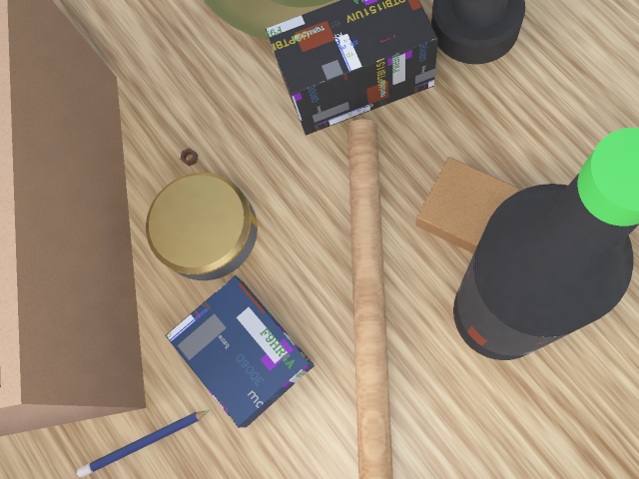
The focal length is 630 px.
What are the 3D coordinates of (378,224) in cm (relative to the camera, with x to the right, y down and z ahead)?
(4.8, -1.2, 50.5)

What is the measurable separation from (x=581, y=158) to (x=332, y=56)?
0.734 feet

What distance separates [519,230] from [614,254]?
4.3 centimetres

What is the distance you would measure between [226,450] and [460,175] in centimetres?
28.3

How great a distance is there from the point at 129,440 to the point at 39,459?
7.2cm

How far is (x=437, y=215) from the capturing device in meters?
0.495

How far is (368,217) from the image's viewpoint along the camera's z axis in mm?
501

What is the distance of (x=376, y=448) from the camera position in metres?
0.453

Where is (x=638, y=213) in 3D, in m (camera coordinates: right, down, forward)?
(0.105, -0.009, 0.203)

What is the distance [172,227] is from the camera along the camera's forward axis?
509mm

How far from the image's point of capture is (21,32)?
16.93 inches

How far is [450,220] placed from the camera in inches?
19.38

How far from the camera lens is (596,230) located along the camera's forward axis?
22.9 cm

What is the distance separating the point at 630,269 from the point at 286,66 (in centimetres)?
30.0

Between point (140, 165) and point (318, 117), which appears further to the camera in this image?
point (140, 165)

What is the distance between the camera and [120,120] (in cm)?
58.1

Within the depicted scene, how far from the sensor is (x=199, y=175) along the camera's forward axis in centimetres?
51.9

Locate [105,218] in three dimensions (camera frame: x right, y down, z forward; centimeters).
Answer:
(-16.7, -1.7, 50.5)

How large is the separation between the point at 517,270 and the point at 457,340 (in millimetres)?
210
